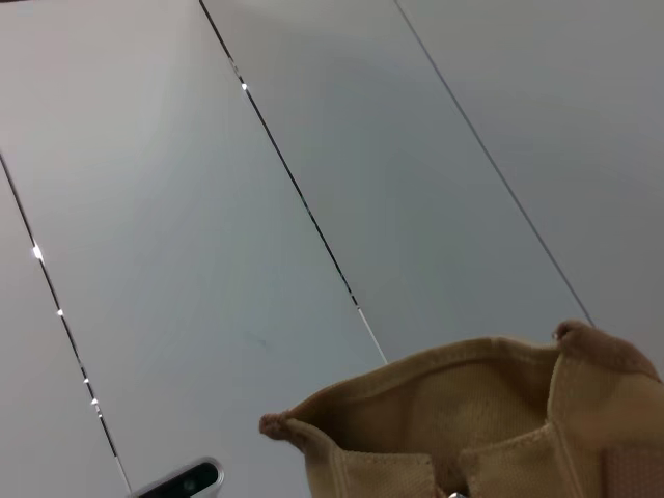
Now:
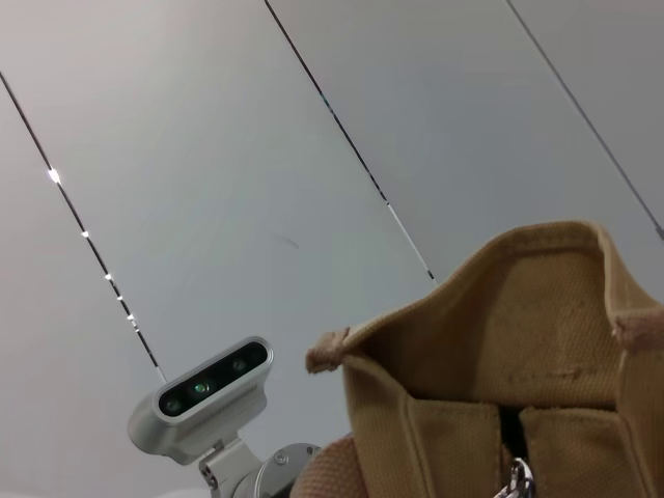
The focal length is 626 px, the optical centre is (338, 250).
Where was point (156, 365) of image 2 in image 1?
[115, 455]
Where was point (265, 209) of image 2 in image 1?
[240, 302]
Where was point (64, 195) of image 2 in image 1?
[45, 273]
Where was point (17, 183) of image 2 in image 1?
[0, 258]
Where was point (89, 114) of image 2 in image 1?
[81, 199]
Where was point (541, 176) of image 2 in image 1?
[504, 296]
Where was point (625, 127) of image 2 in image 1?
[580, 258]
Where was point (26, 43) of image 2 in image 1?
[29, 127]
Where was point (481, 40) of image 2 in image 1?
[455, 169]
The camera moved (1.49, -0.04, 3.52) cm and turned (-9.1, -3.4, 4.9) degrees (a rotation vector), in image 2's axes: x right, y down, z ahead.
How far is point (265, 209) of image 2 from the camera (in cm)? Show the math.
Same point in image 1: (240, 302)
Lens distortion: small
With the camera's turn undone = (240, 302) rotated by (9.1, 3.4, -4.9) degrees = (278, 209)
Parallax in x = 278 − 265 = 13 px
Pixels from centre = 278 − 338 = -60 px
Depth = (focal length × move right − pixels from centre × move ahead) / parallax = (626 × 1.49 − (-60) × 3.52) / 13 = (932.74 − (-211.2)) / 13 = 1143.94 / 13 = 88.0 cm
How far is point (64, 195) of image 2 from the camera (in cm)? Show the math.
Same point in image 1: (45, 273)
Lens distortion: small
With the camera's turn undone = (45, 273) rotated by (9.1, 3.4, -4.9) degrees = (87, 197)
Parallax in x = 87 − 64 = 23 px
Pixels from centre = 87 − 338 = -251 px
Depth = (focal length × move right − pixels from centre × move ahead) / parallax = (626 × 1.49 − (-251) × 3.52) / 23 = (932.74 − (-883.52)) / 23 = 1816.26 / 23 = 79.0 cm
